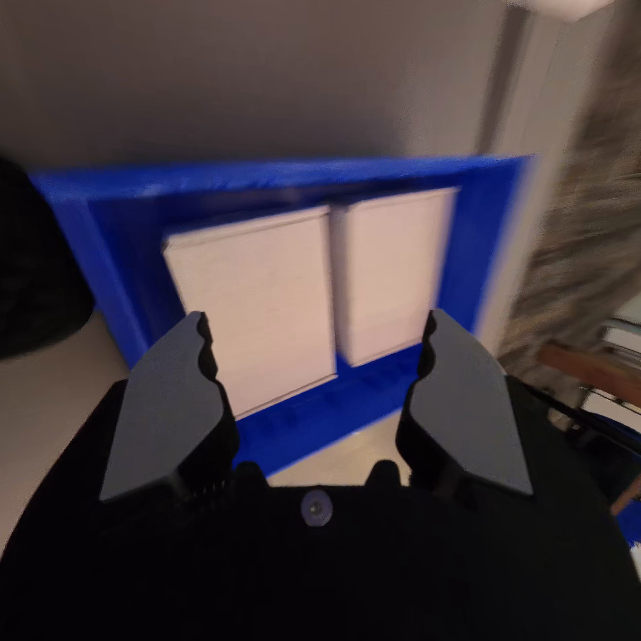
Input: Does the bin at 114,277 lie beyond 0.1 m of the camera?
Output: yes
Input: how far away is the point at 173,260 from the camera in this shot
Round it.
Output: about 0.16 m
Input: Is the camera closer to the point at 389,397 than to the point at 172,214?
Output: no
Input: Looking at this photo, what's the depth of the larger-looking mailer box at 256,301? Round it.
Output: about 0.19 m
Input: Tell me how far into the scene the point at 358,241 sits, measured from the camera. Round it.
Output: about 0.21 m
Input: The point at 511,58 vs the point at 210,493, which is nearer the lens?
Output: the point at 210,493
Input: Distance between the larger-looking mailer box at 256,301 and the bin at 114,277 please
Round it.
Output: about 0.08 m
